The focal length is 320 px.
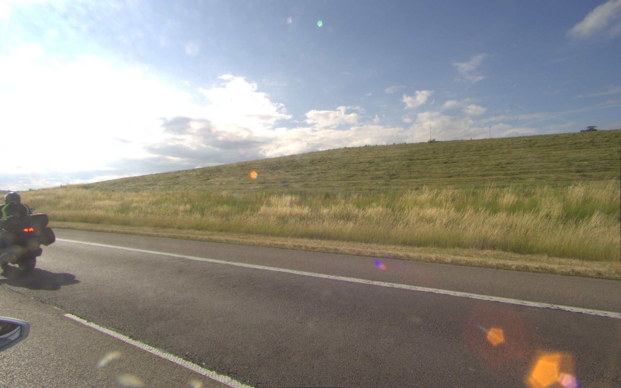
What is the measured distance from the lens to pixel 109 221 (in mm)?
23713

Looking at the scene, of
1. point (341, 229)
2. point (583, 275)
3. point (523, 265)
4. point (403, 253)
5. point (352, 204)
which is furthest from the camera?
point (352, 204)

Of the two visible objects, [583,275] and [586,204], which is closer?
[583,275]

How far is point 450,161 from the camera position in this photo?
4257 centimetres

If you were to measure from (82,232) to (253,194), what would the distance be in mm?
16810

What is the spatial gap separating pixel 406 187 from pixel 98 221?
26.0 meters

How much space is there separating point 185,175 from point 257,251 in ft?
222

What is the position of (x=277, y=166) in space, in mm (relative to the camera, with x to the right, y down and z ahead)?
(-6883, -6572, 64650)

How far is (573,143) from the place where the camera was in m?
44.9

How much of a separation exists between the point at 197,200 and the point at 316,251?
926 inches

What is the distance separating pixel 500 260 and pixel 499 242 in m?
1.68

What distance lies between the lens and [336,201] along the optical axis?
73.6 feet

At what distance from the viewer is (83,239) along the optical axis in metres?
13.5

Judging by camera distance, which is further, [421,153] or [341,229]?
[421,153]

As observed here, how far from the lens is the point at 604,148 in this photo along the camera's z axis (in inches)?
1519

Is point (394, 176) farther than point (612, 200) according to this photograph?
Yes

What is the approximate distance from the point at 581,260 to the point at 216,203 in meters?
26.8

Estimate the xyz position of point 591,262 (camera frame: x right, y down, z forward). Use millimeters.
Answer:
(7735, 1653, 8755)

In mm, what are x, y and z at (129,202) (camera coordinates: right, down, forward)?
(-20752, 280, 36329)

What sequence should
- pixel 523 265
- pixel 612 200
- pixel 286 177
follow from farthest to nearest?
1. pixel 286 177
2. pixel 612 200
3. pixel 523 265

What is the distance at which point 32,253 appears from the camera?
685 centimetres

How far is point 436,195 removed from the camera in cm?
2209

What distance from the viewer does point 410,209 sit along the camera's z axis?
55.9 feet
